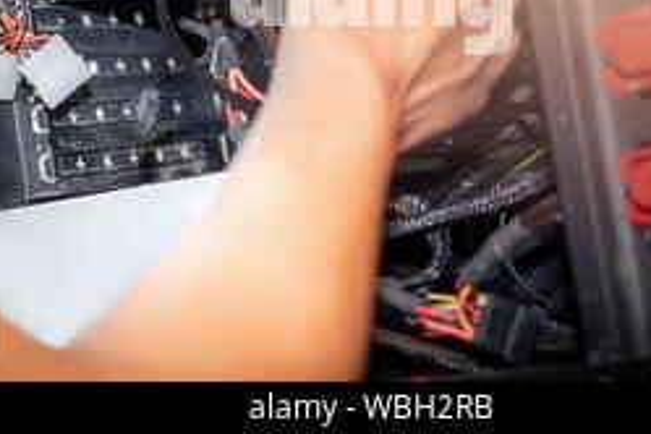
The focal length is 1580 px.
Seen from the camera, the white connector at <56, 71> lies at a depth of 874 mm.
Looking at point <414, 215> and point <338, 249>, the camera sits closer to point <338, 249>.
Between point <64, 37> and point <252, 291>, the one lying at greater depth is point <64, 37>.
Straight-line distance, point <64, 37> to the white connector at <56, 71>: 30 mm.
